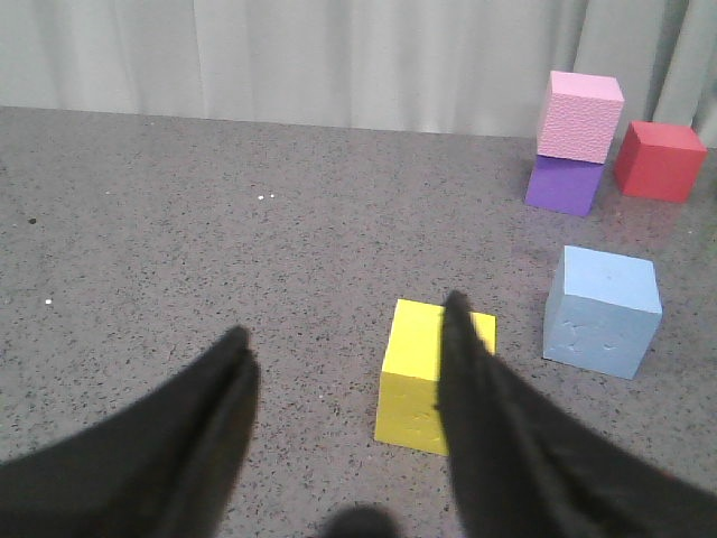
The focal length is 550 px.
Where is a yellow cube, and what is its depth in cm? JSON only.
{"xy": [420, 376], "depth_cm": 29.1}
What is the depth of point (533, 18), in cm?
61.6
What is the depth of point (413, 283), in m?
0.451
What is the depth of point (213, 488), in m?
0.090
